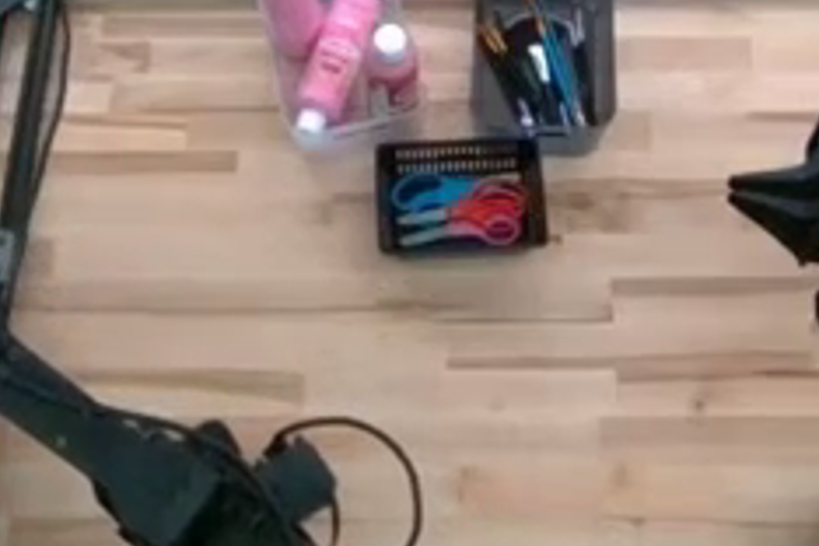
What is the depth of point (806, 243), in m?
0.866
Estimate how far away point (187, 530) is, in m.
0.713
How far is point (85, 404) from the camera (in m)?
0.684
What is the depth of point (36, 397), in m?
0.668
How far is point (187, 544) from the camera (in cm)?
71.5
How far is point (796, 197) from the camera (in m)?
0.896
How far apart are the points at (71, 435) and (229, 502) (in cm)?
11.7
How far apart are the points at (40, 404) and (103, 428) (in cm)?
4.3
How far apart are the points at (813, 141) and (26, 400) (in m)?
0.654
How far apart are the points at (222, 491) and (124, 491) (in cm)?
6.4
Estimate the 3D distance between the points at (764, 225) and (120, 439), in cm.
50.6
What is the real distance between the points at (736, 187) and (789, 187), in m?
0.041
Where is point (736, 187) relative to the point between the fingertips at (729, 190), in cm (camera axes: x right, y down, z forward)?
0.7, -0.3, 0.6
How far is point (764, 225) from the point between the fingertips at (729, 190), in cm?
3.8
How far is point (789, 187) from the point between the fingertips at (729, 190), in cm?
4.8
